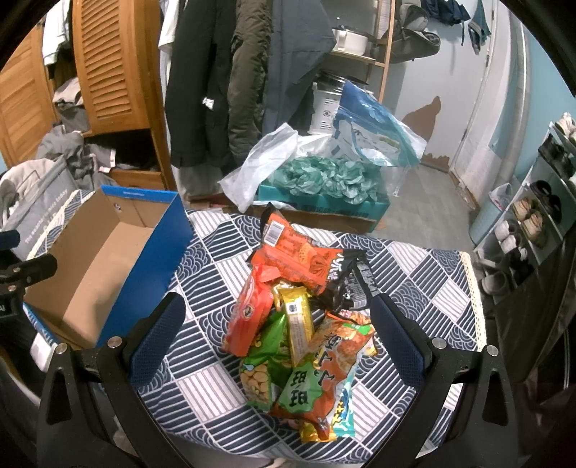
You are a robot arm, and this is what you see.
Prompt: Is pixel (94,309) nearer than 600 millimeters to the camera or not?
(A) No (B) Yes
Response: B

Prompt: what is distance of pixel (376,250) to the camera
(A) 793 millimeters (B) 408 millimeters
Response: B

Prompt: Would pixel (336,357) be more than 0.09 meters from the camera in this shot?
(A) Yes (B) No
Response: A

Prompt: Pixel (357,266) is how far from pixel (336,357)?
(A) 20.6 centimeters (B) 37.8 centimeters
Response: A

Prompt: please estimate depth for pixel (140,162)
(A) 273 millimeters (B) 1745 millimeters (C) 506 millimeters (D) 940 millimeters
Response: D

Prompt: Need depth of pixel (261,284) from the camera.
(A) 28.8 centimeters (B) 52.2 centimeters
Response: A

